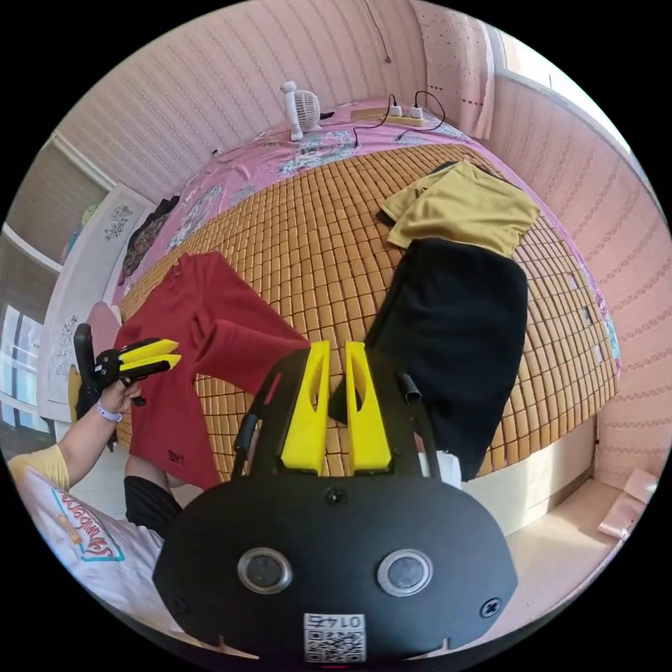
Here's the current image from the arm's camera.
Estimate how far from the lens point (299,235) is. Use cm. I'd say 35.4cm.
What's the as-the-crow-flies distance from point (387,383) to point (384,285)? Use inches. I get 8.8in.
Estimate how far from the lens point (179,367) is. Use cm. That's 34.7cm.
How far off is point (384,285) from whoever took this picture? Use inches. Looks like 11.0in.
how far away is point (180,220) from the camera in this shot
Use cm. The camera is 62.6cm from point (180,220).
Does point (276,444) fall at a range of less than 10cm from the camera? yes
